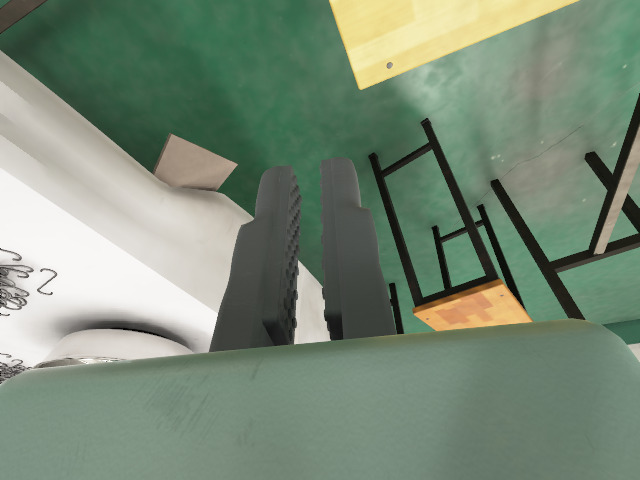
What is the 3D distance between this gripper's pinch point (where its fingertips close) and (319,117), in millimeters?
879

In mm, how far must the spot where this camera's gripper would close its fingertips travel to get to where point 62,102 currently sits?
176

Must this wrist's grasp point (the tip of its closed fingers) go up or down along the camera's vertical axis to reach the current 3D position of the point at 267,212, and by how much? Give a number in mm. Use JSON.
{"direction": "down", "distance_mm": 28}

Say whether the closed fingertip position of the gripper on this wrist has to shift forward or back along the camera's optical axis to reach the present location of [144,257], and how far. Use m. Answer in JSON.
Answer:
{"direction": "forward", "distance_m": 0.106}

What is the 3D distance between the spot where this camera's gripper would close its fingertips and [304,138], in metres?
0.92

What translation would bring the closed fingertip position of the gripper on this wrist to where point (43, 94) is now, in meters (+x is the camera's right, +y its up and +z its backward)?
(-0.156, 0.048, -0.058)

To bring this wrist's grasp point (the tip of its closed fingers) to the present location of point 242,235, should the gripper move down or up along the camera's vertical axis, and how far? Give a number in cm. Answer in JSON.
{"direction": "down", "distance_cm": 3.5}

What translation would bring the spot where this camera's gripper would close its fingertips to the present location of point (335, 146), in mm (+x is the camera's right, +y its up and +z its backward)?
(52, 258, -896)

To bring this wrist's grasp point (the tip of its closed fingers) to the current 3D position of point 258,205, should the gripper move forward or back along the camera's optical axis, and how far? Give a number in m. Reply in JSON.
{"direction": "back", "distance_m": 0.034}

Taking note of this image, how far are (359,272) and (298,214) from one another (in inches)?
1.62

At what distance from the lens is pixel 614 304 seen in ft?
6.10

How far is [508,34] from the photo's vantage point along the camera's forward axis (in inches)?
30.87

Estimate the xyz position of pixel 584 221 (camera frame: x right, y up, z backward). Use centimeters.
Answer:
(106.2, 7.4, -130.9)

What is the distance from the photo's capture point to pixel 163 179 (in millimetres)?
269

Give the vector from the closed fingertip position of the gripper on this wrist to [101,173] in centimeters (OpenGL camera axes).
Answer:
(-13.9, 0.7, -8.2)

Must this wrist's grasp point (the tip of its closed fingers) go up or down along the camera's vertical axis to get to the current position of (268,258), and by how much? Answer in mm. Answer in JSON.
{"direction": "down", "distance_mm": 40}

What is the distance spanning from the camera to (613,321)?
2036mm

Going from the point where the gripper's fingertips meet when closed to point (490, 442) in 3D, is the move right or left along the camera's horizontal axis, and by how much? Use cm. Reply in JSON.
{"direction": "right", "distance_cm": 2.1}

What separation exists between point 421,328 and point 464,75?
5.298ft

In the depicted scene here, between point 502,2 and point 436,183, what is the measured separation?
821mm
